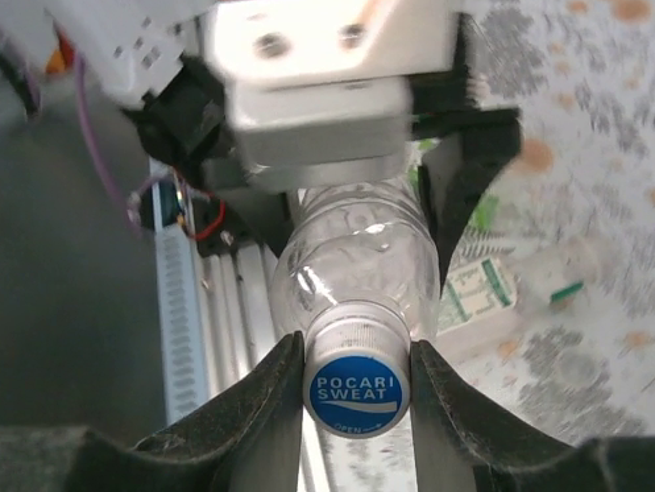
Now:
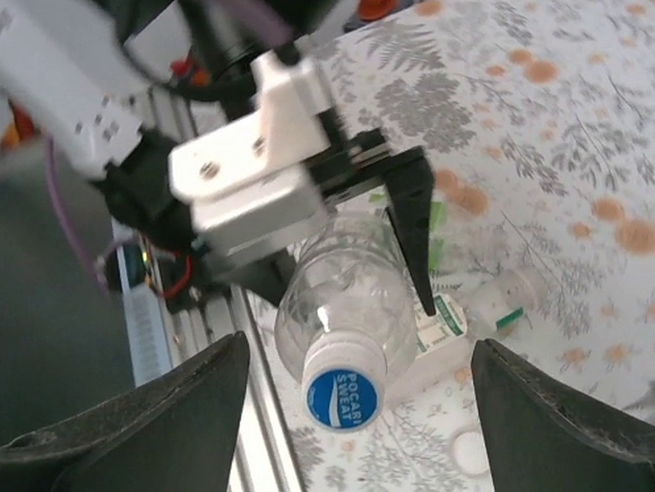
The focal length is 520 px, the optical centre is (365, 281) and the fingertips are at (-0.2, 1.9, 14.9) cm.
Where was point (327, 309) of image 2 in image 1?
[337, 275]
